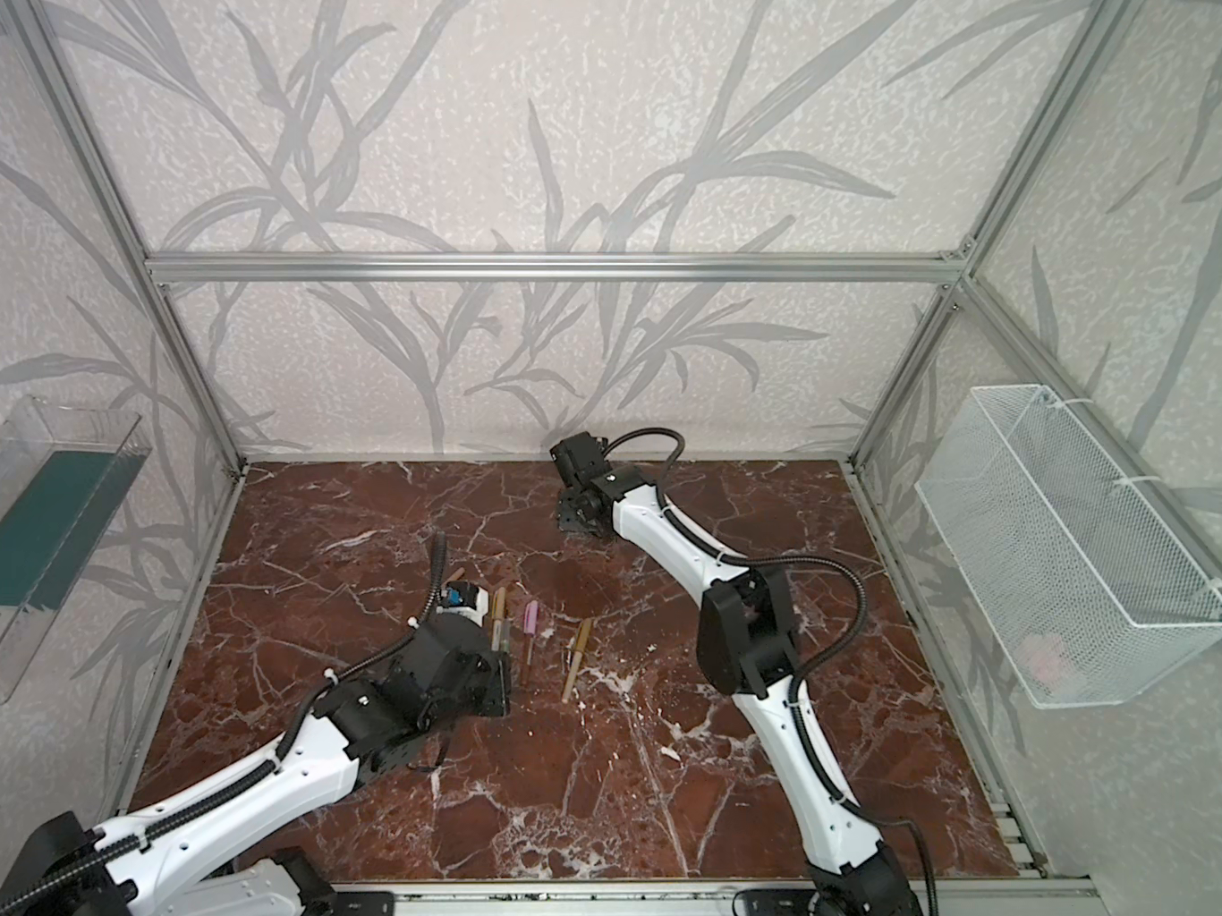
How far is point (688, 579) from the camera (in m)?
0.716
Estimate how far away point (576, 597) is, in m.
1.043
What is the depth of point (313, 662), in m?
0.976
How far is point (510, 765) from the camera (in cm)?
87.6
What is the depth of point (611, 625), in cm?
101.4
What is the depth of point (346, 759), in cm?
53.1
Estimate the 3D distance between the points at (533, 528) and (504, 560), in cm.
8.7
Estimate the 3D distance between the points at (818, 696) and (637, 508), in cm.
42.4
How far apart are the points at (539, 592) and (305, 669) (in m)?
0.372
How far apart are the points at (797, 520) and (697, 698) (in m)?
0.405
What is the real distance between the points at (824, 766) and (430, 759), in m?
0.482
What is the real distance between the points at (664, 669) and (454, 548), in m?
0.389
